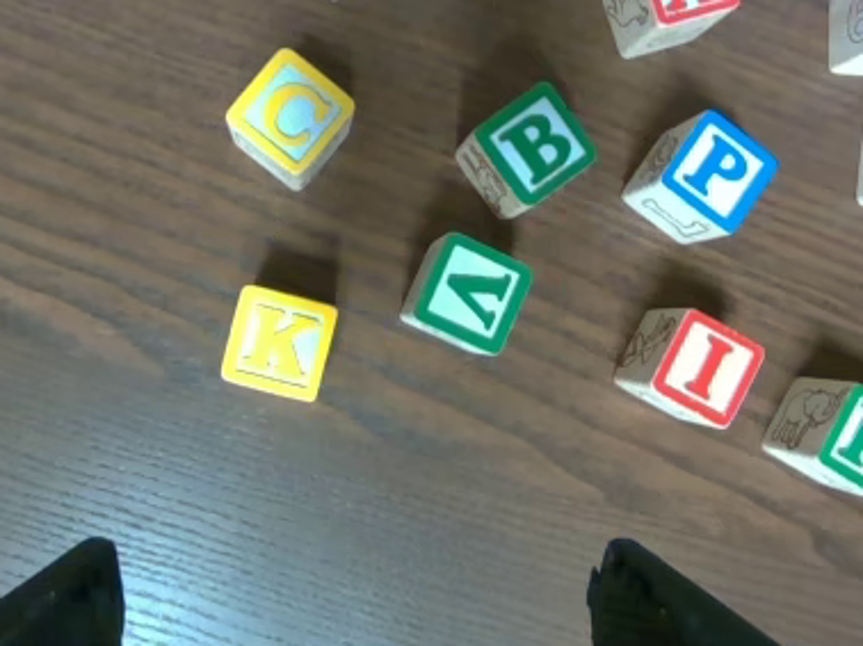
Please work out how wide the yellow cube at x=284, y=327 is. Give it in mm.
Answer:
30mm
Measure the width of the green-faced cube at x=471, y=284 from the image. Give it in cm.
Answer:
3.3cm
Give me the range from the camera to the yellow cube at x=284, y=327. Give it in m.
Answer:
0.226m
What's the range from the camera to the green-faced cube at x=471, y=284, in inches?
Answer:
9.1in
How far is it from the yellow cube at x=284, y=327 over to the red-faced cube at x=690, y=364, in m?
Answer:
0.129m
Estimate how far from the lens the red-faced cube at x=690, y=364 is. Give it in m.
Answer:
0.235m
